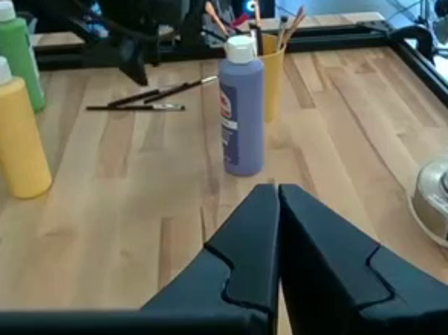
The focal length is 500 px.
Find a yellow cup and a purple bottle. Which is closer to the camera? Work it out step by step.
Yellow cup: pixel (274, 54), depth ≈ 63.5 cm
Purple bottle: pixel (239, 69), depth ≈ 52.7 cm
Depths: 52.7 < 63.5
Closer to the camera: purple bottle
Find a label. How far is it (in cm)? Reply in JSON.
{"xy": [230, 106], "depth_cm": 55.1}
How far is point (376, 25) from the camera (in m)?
0.936
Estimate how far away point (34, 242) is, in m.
0.508
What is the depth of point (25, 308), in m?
0.438
